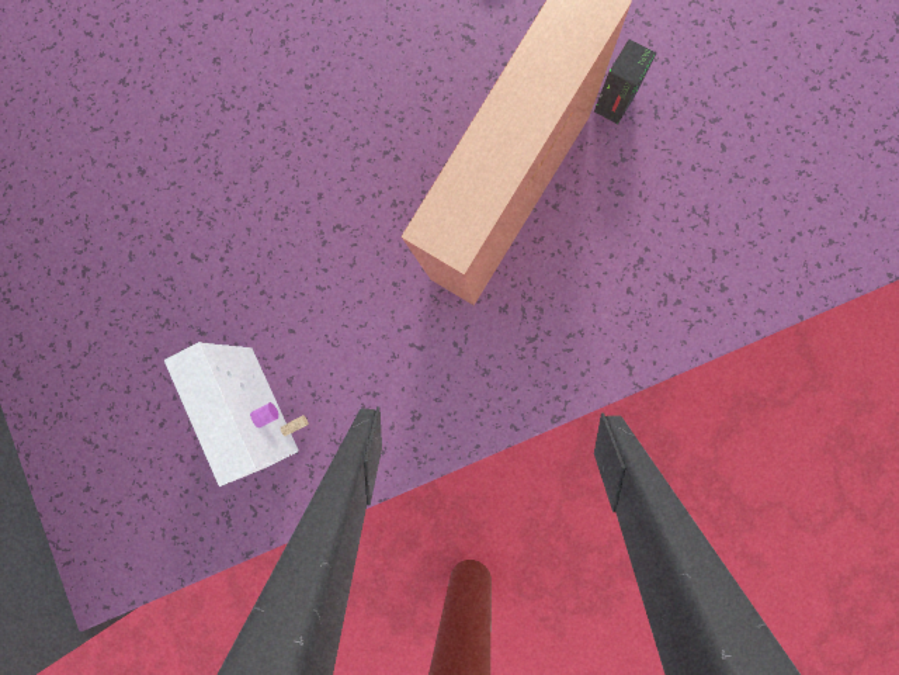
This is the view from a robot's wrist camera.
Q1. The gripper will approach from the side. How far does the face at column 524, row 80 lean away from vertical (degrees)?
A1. 90 degrees

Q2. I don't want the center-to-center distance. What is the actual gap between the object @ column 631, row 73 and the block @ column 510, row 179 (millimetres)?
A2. 6mm

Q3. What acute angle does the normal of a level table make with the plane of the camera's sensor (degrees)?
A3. 84 degrees

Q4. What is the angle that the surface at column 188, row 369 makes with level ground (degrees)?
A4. 0 degrees

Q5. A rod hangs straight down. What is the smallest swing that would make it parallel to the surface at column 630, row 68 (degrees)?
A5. 90 degrees

